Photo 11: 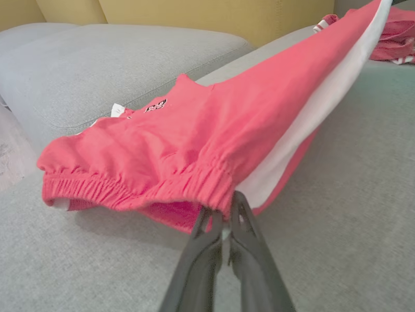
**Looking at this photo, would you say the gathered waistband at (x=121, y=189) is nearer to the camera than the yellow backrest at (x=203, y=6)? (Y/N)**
Y

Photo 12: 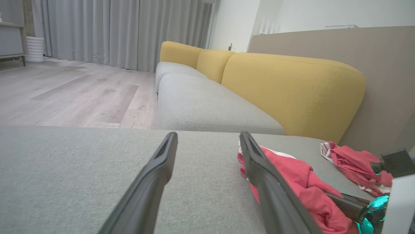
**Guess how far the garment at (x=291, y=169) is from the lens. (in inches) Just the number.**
10.8

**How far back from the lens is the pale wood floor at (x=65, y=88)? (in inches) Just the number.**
60.1

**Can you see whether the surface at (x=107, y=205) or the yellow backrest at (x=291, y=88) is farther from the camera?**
yellow backrest at (x=291, y=88)

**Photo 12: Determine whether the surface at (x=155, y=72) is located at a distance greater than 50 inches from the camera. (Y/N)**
Y

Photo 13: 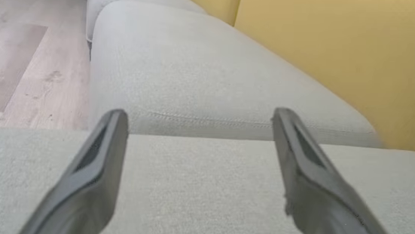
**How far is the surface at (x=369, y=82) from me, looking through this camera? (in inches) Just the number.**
34.5

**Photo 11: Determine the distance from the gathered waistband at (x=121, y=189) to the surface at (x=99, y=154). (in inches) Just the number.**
1.8

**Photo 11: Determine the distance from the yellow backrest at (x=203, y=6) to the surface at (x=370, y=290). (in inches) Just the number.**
35.5

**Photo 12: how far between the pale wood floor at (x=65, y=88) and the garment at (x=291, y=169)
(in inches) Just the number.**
80.5

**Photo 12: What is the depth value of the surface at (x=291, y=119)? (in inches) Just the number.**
30.7

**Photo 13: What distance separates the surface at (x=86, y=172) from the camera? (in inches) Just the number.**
3.3

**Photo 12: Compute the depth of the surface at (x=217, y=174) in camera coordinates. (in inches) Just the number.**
10.7

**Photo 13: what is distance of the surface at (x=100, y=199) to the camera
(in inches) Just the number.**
3.2

